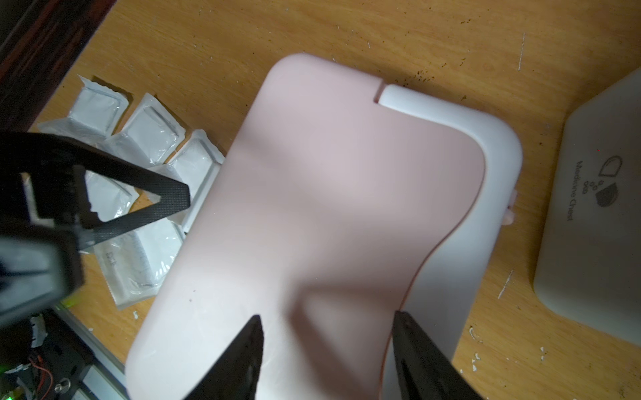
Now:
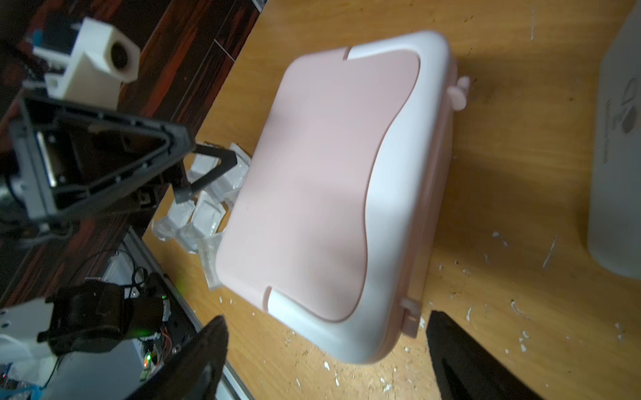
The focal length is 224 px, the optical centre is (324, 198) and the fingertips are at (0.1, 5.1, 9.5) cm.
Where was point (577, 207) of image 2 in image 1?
[530, 247]
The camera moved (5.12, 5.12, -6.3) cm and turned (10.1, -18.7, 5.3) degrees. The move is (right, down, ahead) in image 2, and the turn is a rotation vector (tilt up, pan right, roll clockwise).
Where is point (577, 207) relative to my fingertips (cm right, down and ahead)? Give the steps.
Match in image 1: (530, 247)
Lens distortion: small
Corrected for the turn = (530, 247) rotated by (-10.1, 18.7, -5.3) degrees = (771, 295)
Shift in x = 771 − 577 = 194 px
Pixels from centre = 771 − 324 = 447 px
Depth = (focal length × move right − pixels from centre × move ahead) ÷ shift = (224 × 5.12 − 447 × (-6.3)) ÷ 194 = (1146.88 − (-2816.1)) ÷ 194 = 3962.98 ÷ 194 = 20.4 cm
Right of the camera = (x − centre x) × depth ÷ focal length = (577 − 324) × 20.4 ÷ 224 = 23.0 cm
Down from the camera = (y − centre y) × depth ÷ focal length = (207 − 198) × 20.4 ÷ 224 = 0.8 cm
From the fingertips = (right, down, depth) − fingertips = (23.0, 0.8, 20.4) − (0.1, 5.1, 9.5) = (22.9, -4.3, 10.9) cm
Between the fingers? no
